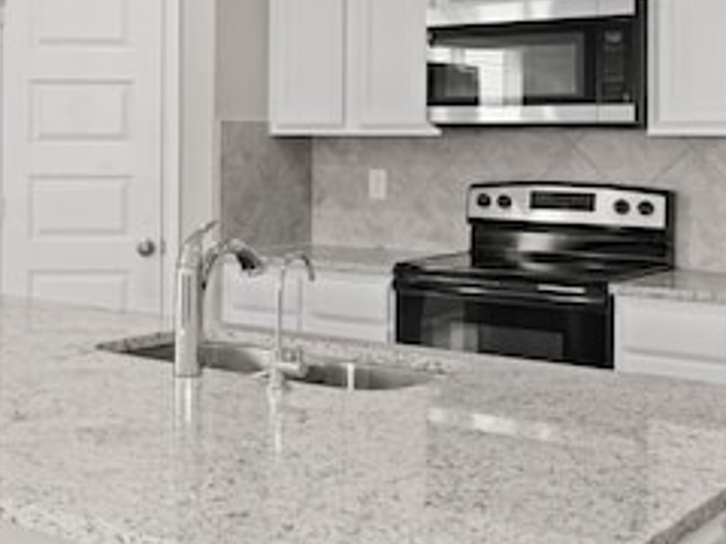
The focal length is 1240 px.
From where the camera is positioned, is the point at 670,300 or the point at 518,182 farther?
the point at 518,182

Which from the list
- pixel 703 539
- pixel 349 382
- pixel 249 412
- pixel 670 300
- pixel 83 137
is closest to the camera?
pixel 703 539

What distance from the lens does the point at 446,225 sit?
5.08 meters

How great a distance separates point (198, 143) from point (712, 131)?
6.13ft

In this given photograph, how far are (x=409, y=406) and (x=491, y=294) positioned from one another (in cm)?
212

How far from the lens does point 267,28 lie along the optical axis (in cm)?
502

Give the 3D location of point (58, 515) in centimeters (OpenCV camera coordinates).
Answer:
(-36, 29, 146)

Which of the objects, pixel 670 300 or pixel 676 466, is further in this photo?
pixel 670 300

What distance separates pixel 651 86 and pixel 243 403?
8.47 feet

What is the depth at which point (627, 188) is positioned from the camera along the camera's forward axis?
4608 millimetres

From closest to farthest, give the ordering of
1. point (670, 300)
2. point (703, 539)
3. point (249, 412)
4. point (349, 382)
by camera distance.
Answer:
1. point (703, 539)
2. point (249, 412)
3. point (349, 382)
4. point (670, 300)

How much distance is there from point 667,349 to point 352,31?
1739mm

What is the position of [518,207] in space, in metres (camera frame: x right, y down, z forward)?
(0.58, -0.25, 4.79)

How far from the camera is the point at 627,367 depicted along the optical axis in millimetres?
3989

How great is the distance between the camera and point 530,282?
4120mm

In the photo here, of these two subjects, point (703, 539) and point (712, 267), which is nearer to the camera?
point (703, 539)

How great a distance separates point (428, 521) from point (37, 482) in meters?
0.49

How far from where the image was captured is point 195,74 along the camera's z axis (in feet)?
15.6

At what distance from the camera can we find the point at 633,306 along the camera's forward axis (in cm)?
398

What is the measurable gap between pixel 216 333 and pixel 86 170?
2.17 meters

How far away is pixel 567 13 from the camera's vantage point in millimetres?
4244

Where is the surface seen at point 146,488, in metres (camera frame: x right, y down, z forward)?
(-0.27, 0.27, 1.56)

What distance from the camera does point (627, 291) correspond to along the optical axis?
3.97m
